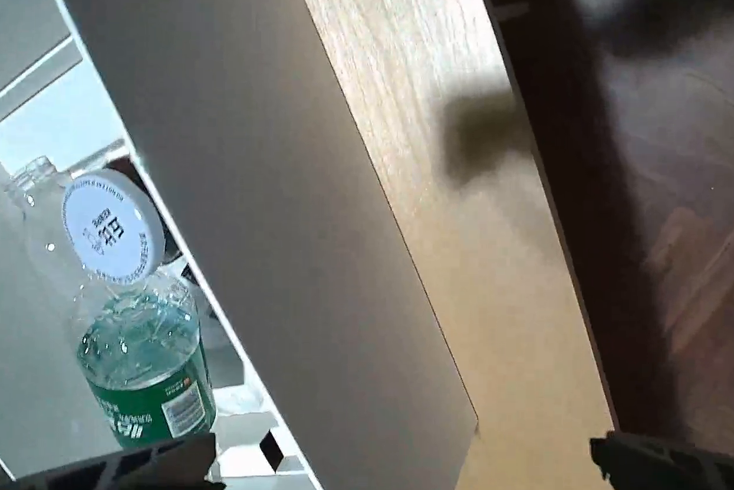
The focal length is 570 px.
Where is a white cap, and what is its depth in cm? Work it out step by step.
Pixel: (114, 227)
Edge pixels: (87, 173), (140, 279)
Apparent span = sqrt((140 - 87)^2 + (279 - 173)^2) = 119 px
Real span ≈ 5.3 cm
Depth = focal length * real span / apparent span = 570 * 5.3 / 119 = 25.4 cm
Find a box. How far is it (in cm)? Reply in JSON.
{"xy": [187, 56], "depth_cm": 19.2}
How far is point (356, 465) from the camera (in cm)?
23.2
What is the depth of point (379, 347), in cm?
27.0
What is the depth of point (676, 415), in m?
1.144
